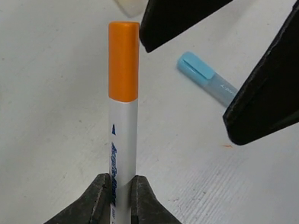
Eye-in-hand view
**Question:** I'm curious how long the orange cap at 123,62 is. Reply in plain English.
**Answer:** I make the orange cap at 123,62 about 3.0 centimetres.

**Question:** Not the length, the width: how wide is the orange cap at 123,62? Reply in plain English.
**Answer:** I'd say 1.1 centimetres.

